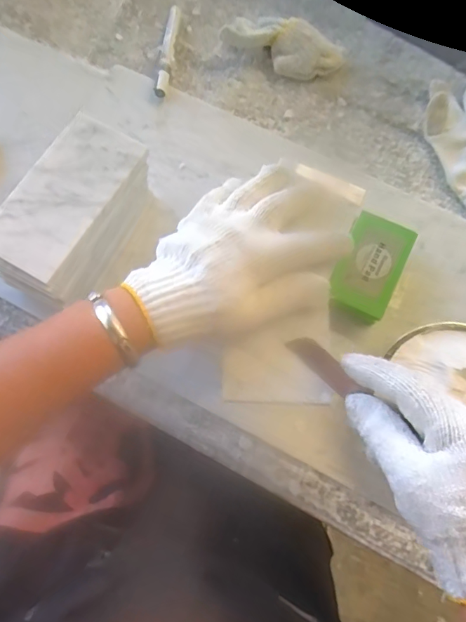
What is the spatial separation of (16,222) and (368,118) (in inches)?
15.73

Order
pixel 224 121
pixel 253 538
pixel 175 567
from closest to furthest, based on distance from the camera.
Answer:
pixel 175 567
pixel 224 121
pixel 253 538

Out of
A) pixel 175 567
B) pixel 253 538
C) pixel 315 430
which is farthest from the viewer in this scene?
pixel 253 538

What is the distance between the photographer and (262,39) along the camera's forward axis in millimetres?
536

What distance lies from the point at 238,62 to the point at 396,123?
0.668 feet

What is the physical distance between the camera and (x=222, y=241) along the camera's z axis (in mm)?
304

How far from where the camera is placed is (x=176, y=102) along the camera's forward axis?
20.73 inches

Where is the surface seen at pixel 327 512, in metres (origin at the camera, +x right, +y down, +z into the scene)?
(0.085, 0.182, 0.411)

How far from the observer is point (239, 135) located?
0.53 metres

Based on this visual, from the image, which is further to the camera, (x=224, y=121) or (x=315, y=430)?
(x=224, y=121)

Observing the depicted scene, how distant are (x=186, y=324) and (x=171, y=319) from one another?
1.1cm

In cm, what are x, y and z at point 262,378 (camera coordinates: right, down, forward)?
(2.1, 4.7, 32.2)

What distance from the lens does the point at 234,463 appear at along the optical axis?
16.92 inches

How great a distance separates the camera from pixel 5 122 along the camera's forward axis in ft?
1.69

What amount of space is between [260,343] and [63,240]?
19.4 cm

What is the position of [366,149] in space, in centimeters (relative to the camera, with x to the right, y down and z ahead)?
(15.2, -18.3, 51.8)

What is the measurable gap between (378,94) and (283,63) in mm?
119

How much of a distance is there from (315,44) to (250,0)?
0.459 feet

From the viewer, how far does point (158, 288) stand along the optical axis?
30.0cm

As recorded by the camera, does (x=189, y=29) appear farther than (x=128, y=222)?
Yes

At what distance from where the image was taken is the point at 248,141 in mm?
525

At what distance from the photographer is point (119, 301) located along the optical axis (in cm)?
29.9

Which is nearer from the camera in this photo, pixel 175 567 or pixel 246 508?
pixel 175 567
